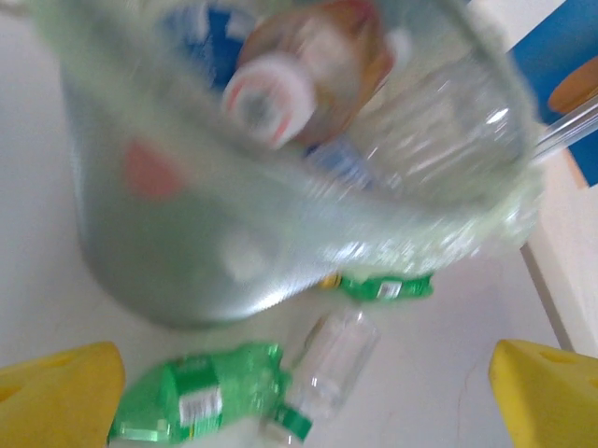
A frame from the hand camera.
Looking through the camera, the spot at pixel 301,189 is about 0.110 m away.
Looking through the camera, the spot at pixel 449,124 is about 0.241 m away.
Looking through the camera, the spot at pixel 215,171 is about 0.112 m away.
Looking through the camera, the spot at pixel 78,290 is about 0.316 m away.
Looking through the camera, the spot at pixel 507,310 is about 0.606 m away.
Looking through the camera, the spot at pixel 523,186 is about 0.168 m away.
